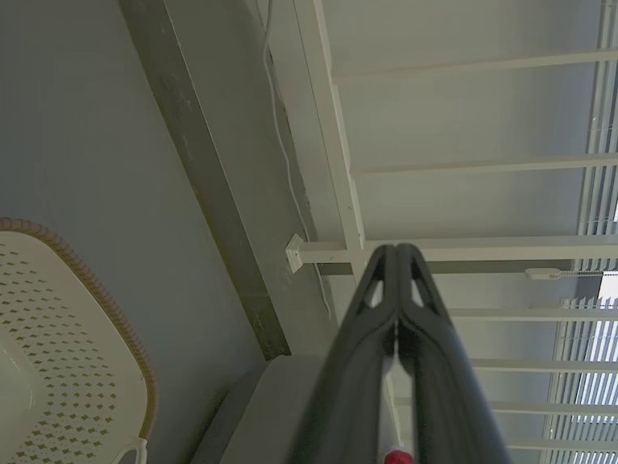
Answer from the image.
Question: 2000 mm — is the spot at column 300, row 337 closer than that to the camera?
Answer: yes

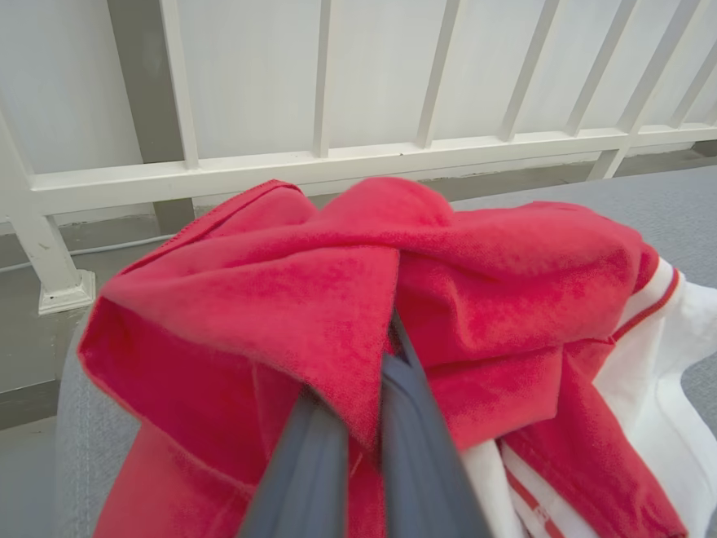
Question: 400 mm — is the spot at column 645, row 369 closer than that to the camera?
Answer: yes

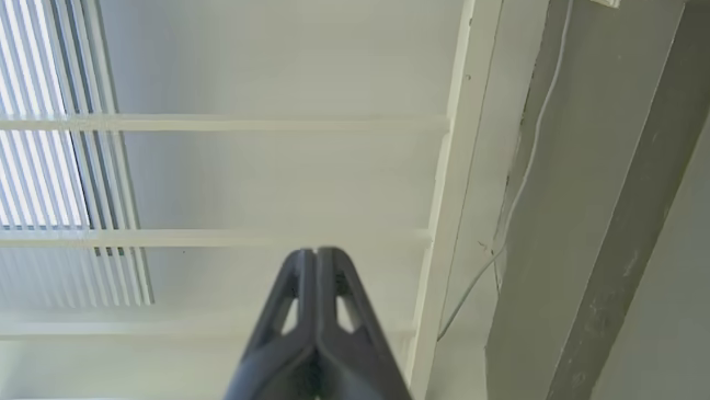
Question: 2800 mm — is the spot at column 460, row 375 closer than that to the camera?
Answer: yes

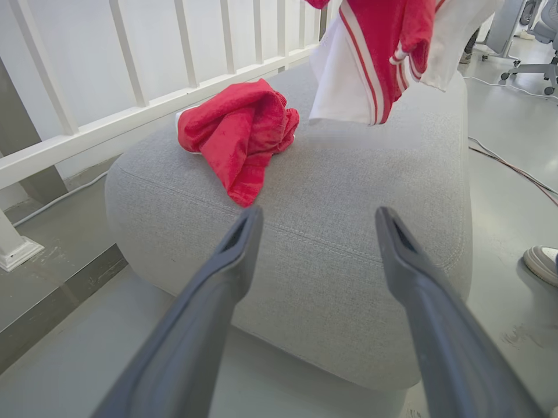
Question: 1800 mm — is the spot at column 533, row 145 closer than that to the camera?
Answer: yes

